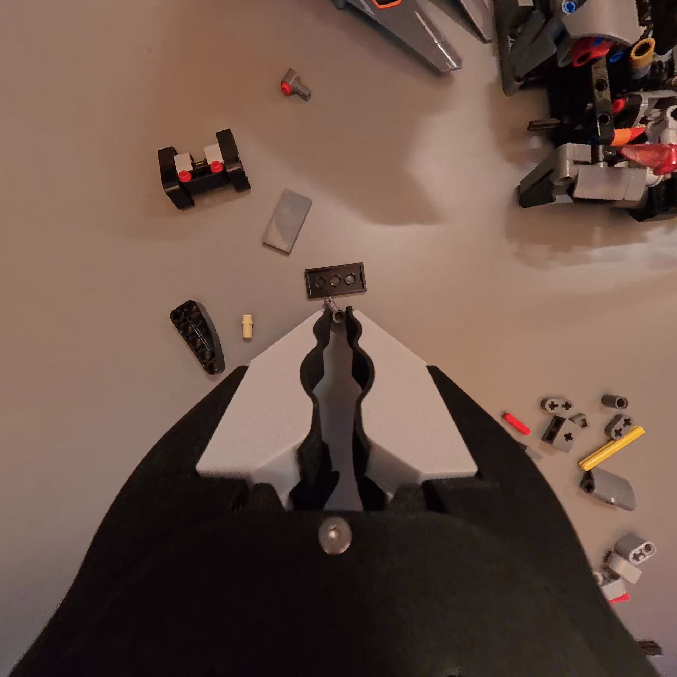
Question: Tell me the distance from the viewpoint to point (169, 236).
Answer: Approximately 0.154 m.

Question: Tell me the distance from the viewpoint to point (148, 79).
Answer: Approximately 0.156 m.

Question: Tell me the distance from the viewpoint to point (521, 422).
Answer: Approximately 0.157 m.

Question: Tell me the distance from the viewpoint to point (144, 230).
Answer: Approximately 0.154 m.

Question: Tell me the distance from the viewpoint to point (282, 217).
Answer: Approximately 0.154 m.

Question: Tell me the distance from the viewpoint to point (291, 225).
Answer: Approximately 0.154 m.

